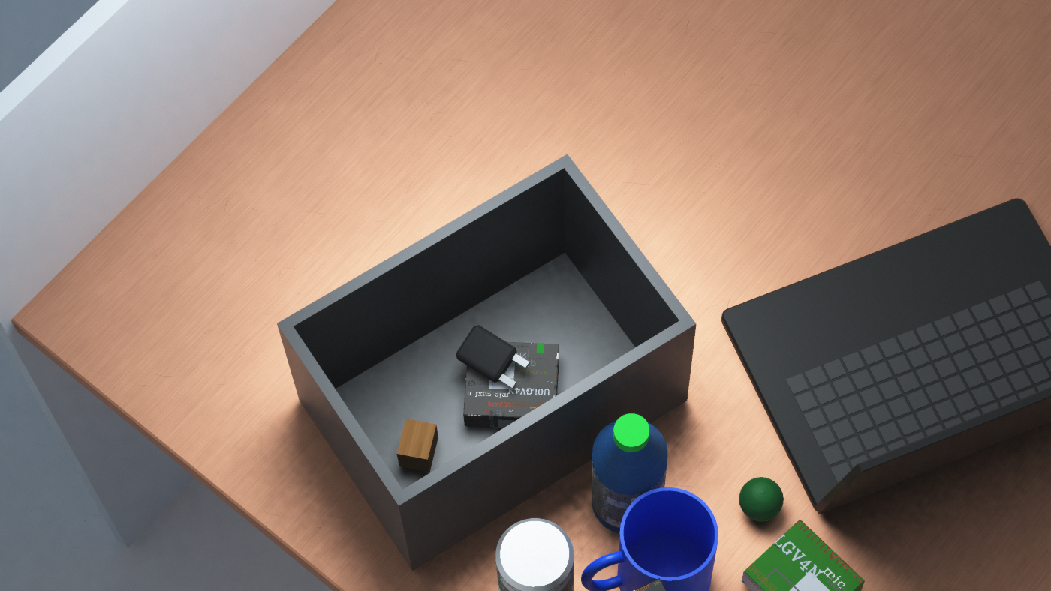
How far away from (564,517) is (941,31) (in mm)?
639

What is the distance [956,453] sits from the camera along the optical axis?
76.58 inches

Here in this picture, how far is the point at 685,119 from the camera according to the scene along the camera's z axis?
7.101 feet

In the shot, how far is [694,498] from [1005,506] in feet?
1.018

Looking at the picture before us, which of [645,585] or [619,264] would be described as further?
[619,264]

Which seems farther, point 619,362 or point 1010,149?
point 1010,149

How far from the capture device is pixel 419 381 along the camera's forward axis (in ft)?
6.712

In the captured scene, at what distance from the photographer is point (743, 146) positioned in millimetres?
2150

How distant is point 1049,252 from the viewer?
6.825 feet

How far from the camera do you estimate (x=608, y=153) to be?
2.150 metres

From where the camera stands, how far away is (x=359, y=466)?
1908 mm

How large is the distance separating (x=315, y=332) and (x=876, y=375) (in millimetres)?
520

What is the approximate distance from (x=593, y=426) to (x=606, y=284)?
6.13 inches

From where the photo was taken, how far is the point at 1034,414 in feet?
6.200

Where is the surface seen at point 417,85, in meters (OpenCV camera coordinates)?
(-0.108, -0.210, 2.188)

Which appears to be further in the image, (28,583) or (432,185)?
(28,583)

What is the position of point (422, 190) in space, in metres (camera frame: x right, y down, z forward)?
(-0.100, -0.102, 2.136)
